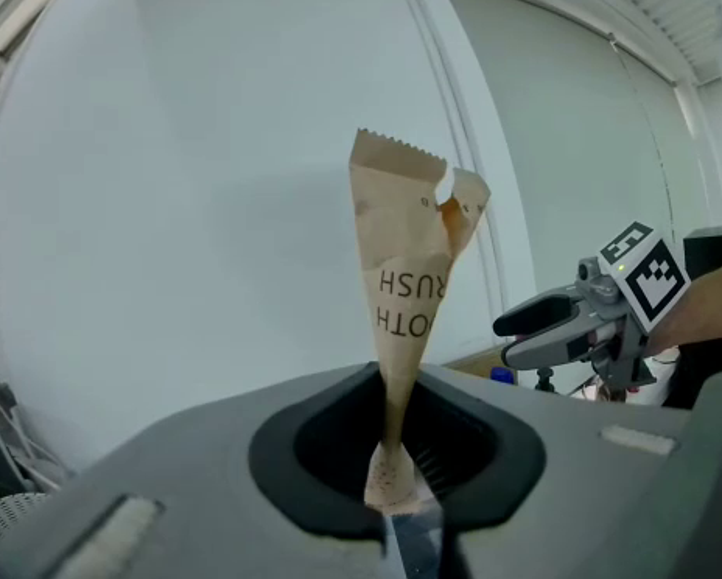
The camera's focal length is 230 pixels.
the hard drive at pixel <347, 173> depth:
Hard drive not found.
